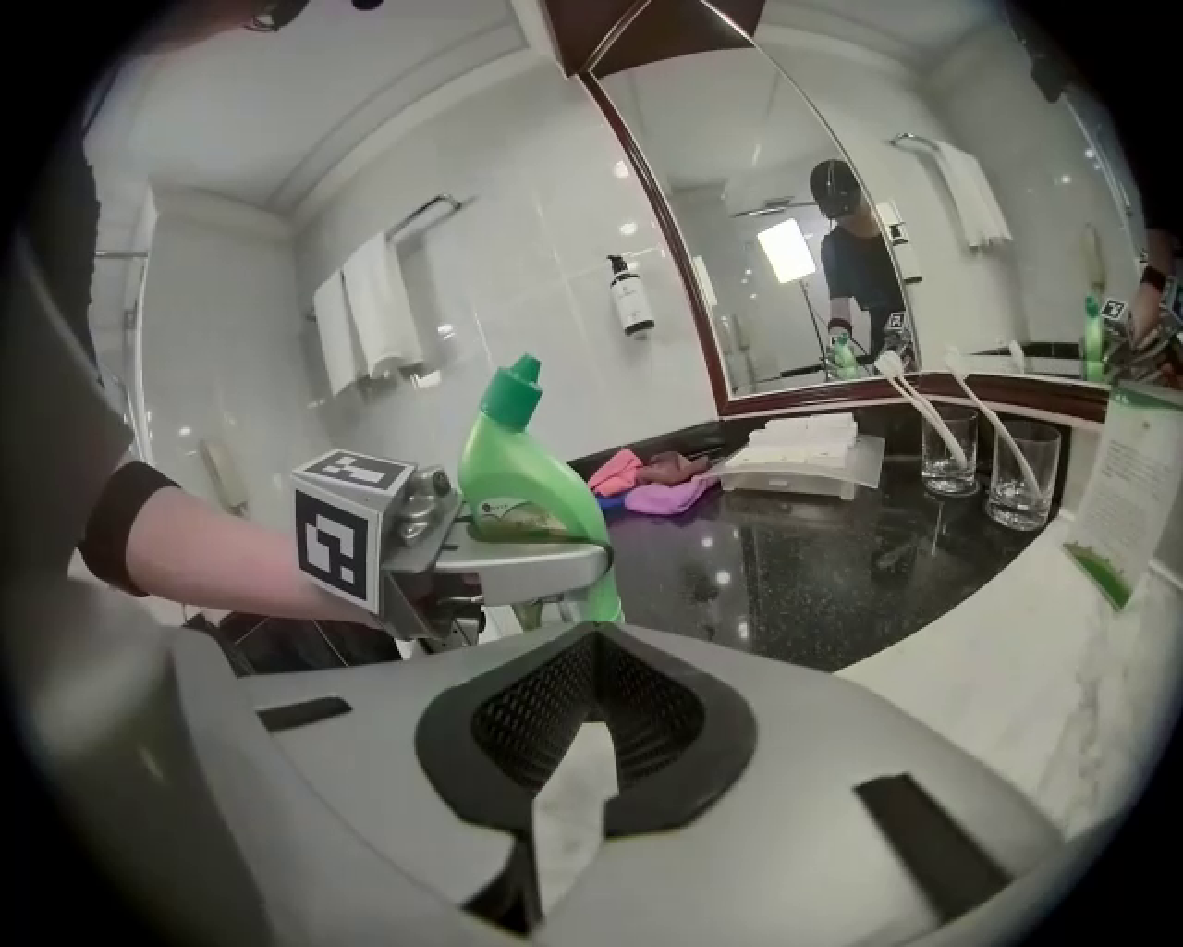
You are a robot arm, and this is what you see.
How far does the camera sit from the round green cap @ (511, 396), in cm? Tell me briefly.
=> The z-distance from the camera to the round green cap @ (511, 396) is 15.2 cm.
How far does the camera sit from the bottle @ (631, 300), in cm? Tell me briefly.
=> The z-distance from the camera to the bottle @ (631, 300) is 48.2 cm.
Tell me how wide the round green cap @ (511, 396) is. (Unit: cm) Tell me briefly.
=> The width of the round green cap @ (511, 396) is 2.9 cm.
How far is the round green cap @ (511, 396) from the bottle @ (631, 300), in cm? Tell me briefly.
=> The distance of the round green cap @ (511, 396) from the bottle @ (631, 300) is about 45.8 cm.
